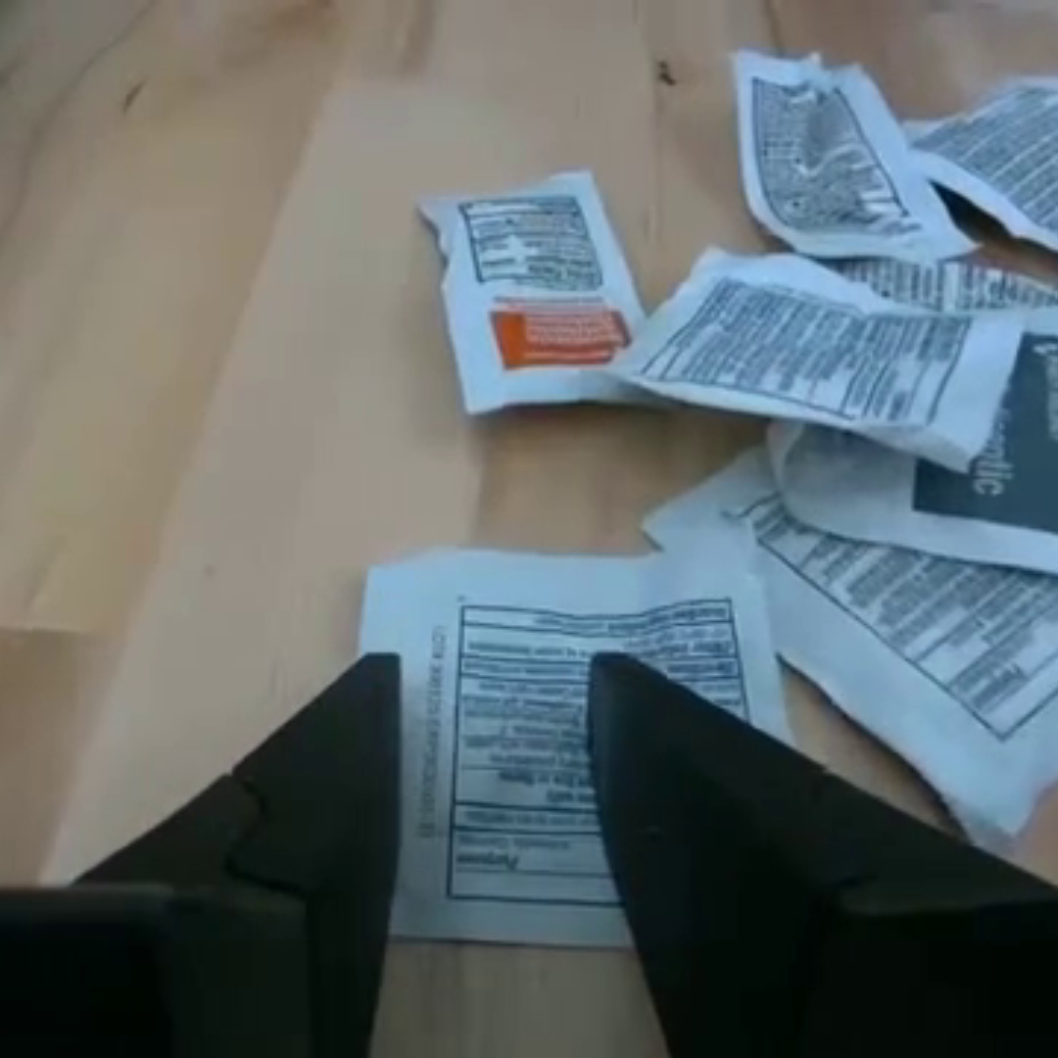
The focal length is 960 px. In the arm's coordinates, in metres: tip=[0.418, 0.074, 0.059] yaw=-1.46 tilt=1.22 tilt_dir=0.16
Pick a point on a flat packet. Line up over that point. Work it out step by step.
Flat packet: at (504, 624)
Going straight down, the gripper lands at: (503, 714)
Offset right in the image ~ 0.000 m
Offset up in the image ~ 0.013 m
Image right, in the arm's axes = (cos(yaw), sin(yaw)) = (cos(-1.46), sin(-1.46)) = (0.111, -0.994)
Image up, in the arm's axes = (-sin(yaw), cos(yaw)) = (0.994, 0.111)
Move = offset right * image right + offset up * image up = 0.000 * (0.111, -0.994) + 0.013 * (0.994, 0.111) = (0.013, 0.001) m
Goal = tip + move = (0.418, 0.074) + (0.013, 0.001) = (0.431, 0.075) m
Length of the move = sqrt(0.013**2 + 0.001**2) = 0.013 m
Lined up before the move (within 0.02 m)? 0.013 < 0.02, so yes
